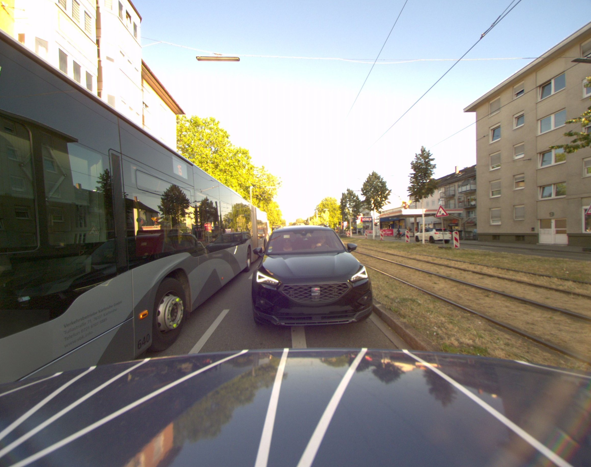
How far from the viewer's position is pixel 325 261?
412cm

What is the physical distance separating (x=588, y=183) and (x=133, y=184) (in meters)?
25.9

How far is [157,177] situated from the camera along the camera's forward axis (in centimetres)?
282

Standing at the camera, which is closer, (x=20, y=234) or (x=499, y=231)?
(x=20, y=234)

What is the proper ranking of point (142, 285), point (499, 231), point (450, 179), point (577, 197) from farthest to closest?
point (450, 179)
point (499, 231)
point (577, 197)
point (142, 285)

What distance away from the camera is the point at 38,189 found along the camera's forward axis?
5.01 ft

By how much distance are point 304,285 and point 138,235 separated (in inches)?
86.0

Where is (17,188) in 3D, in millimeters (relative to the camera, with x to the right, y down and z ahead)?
(-1762, -285, 1390)

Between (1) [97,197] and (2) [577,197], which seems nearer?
(1) [97,197]

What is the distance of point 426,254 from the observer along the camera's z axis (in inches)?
564

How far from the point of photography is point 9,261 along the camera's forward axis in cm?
152

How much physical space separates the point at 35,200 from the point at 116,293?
3.22 feet

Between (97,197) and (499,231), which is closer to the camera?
(97,197)

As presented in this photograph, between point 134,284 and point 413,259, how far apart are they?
12.4m

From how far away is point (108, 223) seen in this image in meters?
2.06

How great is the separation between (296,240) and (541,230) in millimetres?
24879

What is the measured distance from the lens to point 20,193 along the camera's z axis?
1.39 meters

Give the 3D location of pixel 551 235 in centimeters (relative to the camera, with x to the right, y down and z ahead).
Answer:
(1997, 14, 1891)

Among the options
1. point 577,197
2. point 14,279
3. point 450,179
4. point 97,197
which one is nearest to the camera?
point 14,279

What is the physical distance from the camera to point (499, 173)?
23.0 metres

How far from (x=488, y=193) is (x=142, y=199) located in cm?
3000

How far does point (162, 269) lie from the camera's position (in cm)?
285

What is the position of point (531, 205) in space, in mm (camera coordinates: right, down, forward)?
(19683, -2290, 20128)
